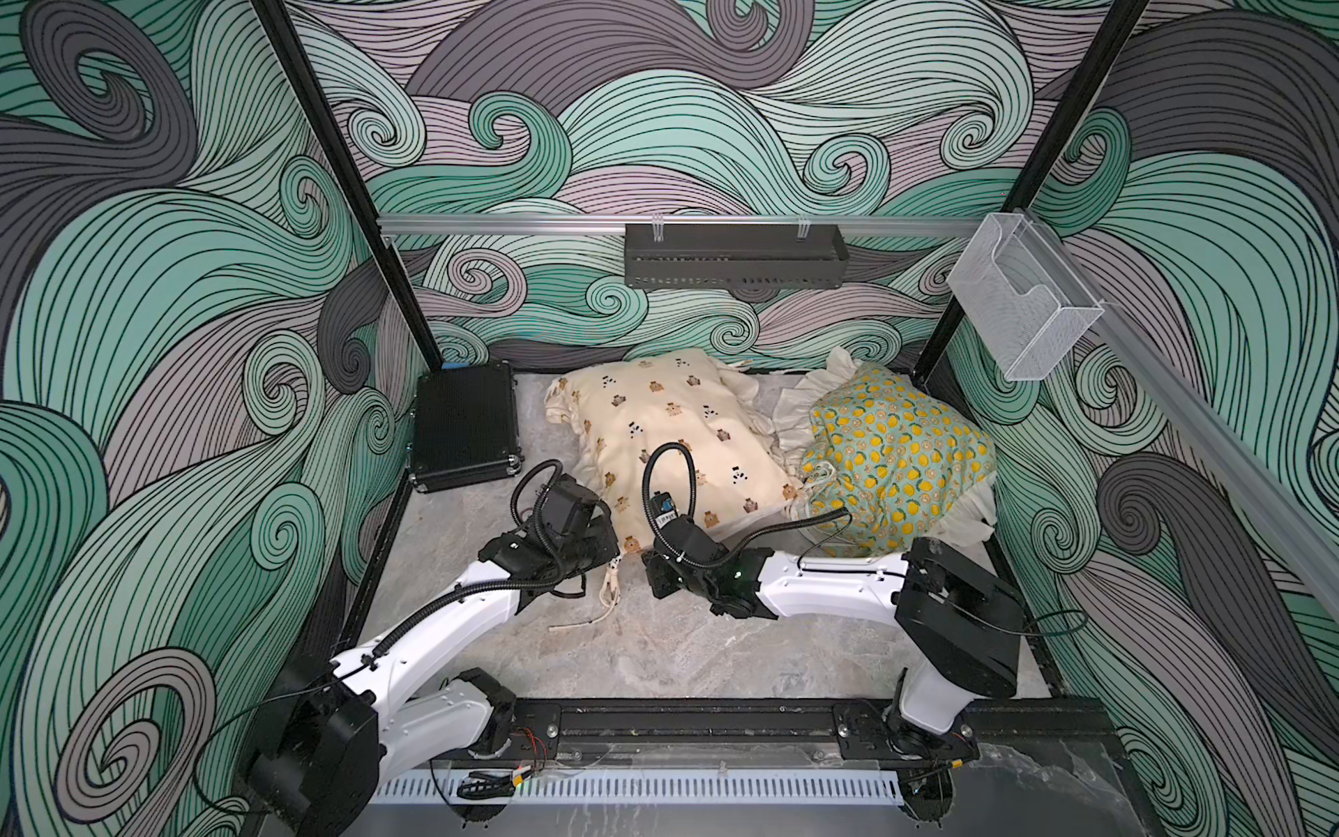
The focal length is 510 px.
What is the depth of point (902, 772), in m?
0.72
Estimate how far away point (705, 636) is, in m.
0.84
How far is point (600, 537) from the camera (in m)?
0.75
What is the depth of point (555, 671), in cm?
81.1
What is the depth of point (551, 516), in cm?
64.0
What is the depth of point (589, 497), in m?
0.66
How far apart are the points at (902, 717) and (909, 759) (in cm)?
14.9
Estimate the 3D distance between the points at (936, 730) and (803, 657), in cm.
23.2
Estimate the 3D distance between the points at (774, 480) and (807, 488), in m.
0.06
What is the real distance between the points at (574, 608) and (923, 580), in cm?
57.9
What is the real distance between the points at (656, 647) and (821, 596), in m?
0.39
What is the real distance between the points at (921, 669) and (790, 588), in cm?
18.0
